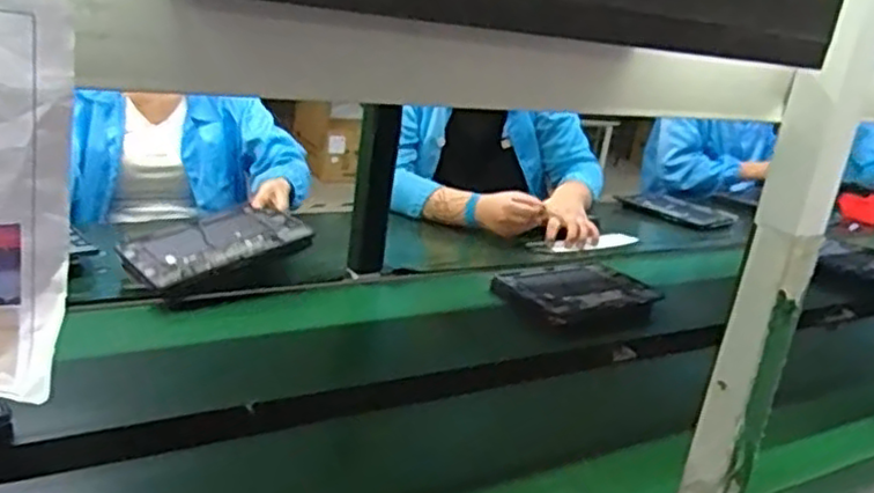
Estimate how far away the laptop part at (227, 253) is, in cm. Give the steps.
Opposite edges: (129, 274), (302, 220)
True span ≈ 26.0 cm
Span in the image = √((302 - 129)² + (274 - 220)²) = 181 px
Focal length ≈ 760 px
Distance from the camera = focal length · true span / span in the image = 760 · 26.0 / 181 = 109.2 cm
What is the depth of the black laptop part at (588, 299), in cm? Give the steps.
Opposite edges: (490, 284), (664, 297)
True span ≈ 29.2 cm
Span in the image = √((664 - 490)² + (297 - 284)²) = 174 px
Distance from the camera = focal length · true span / span in the image = 760 · 29.2 / 174 = 127.5 cm
